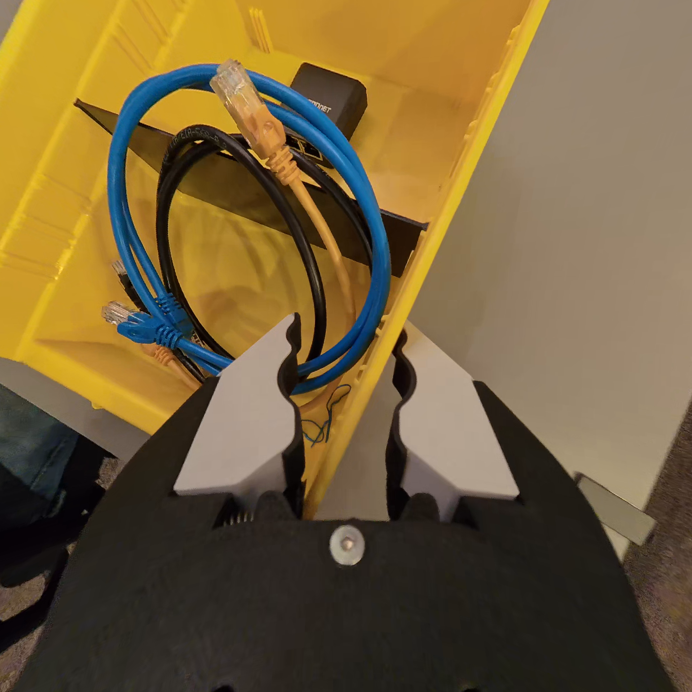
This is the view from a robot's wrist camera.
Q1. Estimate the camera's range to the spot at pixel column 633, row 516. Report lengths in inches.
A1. 6.6 inches

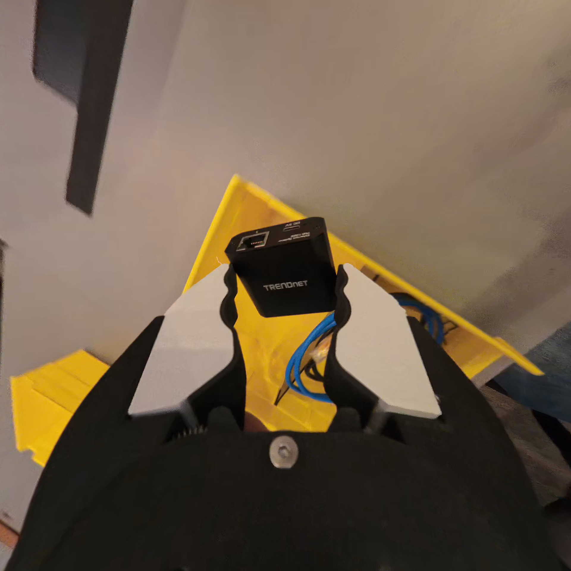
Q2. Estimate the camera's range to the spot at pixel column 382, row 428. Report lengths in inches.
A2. 2.5 inches

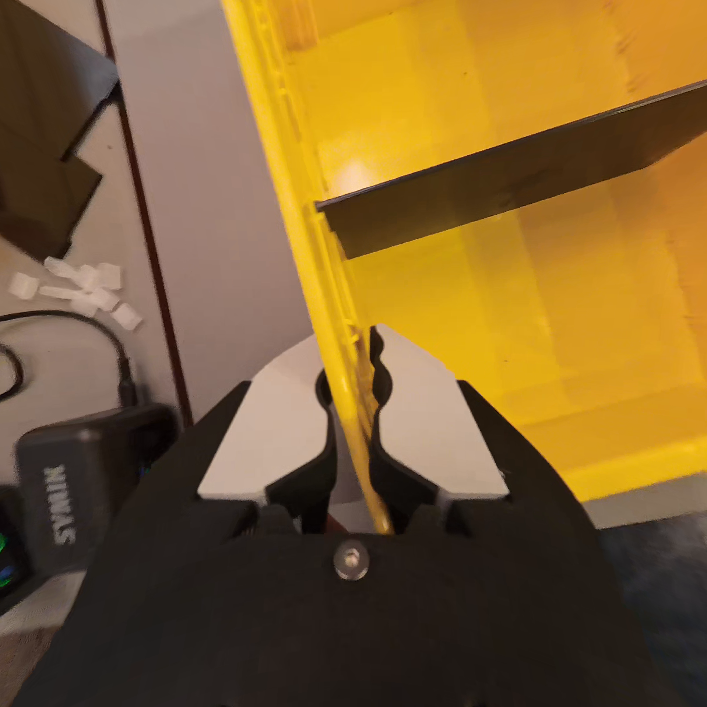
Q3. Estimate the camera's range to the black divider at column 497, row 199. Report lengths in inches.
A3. 6.0 inches

